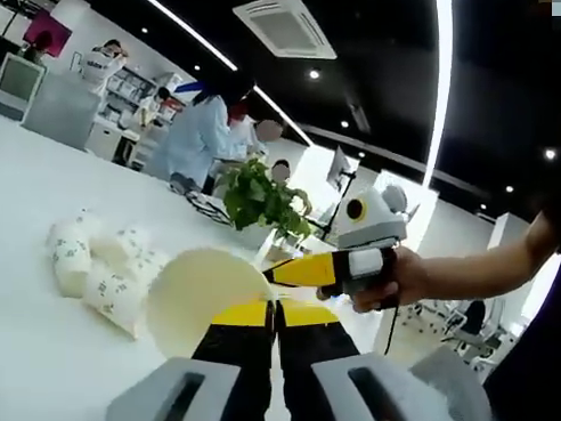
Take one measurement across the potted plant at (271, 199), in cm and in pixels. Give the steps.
Actual span ≈ 31.8 cm
Opposite edges: (224, 199), (308, 199)
Span in pixels = 308 − 224 = 84 px
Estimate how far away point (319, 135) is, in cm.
594.7
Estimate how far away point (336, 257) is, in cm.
18.3
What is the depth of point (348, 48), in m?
2.688
